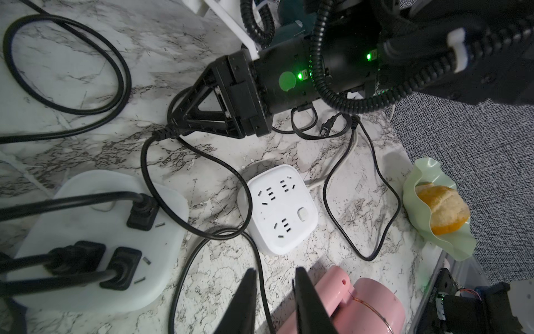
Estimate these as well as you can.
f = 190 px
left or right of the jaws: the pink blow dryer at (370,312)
right
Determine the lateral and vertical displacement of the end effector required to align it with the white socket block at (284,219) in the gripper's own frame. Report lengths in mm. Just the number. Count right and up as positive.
15, -68
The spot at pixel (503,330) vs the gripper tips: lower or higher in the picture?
lower
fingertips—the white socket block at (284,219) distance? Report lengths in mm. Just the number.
138
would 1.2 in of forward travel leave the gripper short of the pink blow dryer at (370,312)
yes
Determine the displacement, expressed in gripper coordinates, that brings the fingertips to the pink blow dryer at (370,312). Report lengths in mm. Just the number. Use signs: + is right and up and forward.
115, -152, 64
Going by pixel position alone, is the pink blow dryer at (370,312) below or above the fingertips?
below
